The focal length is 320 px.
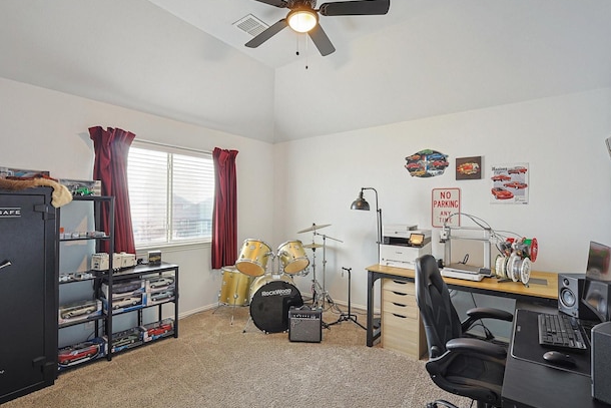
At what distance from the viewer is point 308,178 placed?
187 inches

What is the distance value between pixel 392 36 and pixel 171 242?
10.7 ft

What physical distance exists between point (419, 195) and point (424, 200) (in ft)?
0.27

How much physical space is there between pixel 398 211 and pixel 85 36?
348 cm

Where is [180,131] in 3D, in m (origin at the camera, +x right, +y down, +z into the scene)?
(-1.51, -0.87, 3.89)

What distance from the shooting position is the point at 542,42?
2.63m

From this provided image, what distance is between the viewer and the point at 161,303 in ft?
10.6

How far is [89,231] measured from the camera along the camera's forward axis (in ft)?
10.2

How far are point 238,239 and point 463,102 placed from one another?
3.26 metres

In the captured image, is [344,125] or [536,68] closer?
[536,68]

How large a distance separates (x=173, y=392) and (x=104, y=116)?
2.61 metres

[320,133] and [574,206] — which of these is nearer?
[574,206]

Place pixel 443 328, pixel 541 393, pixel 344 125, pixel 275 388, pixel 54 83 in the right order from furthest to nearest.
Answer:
1. pixel 344 125
2. pixel 54 83
3. pixel 275 388
4. pixel 443 328
5. pixel 541 393

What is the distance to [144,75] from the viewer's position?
10.3 feet

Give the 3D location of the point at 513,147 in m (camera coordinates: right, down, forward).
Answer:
(2.04, -0.55, 3.19)

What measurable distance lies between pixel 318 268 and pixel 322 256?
0.19 meters

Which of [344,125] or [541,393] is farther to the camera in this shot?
[344,125]

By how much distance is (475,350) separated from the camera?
155cm

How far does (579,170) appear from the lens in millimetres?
2881

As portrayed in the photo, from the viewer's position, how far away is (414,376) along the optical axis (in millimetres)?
2552

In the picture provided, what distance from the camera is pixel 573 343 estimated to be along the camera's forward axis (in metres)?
1.42

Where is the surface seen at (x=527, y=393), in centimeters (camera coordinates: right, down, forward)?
(73, 62, 105)

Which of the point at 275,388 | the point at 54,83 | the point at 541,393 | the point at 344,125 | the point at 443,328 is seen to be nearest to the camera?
the point at 541,393
